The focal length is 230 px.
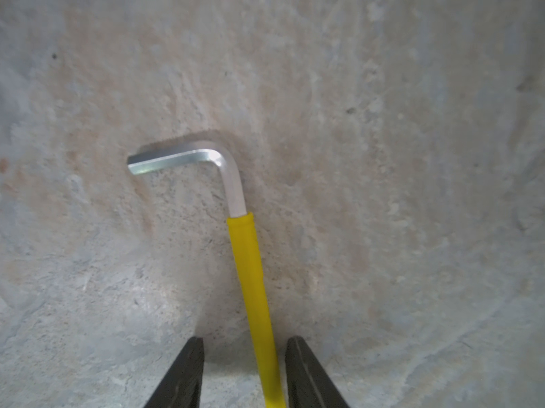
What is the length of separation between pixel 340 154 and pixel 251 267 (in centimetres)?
4.9

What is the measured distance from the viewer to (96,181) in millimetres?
78

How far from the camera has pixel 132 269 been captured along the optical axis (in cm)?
8.5

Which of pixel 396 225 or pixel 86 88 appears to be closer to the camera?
pixel 86 88

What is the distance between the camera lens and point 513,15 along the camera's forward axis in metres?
0.08

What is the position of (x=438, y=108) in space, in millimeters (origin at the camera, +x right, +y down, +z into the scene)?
(55, -30, 86)

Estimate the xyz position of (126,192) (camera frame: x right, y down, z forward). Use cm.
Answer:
(-5.5, -0.4, 8.0)

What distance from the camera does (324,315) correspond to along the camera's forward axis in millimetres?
97

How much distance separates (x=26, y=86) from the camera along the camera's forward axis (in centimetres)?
7.0

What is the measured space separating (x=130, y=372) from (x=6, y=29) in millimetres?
129

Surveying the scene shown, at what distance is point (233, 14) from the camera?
74 mm

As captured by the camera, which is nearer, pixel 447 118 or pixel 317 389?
pixel 317 389

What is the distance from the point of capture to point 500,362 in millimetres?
109

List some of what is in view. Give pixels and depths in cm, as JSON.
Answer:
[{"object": "yellow-sleeved hex key", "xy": [247, 261], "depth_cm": 8.1}]

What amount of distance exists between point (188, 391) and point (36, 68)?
4.32 inches

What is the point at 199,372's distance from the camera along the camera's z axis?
0.258 feet

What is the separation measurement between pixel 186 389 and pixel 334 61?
0.348ft
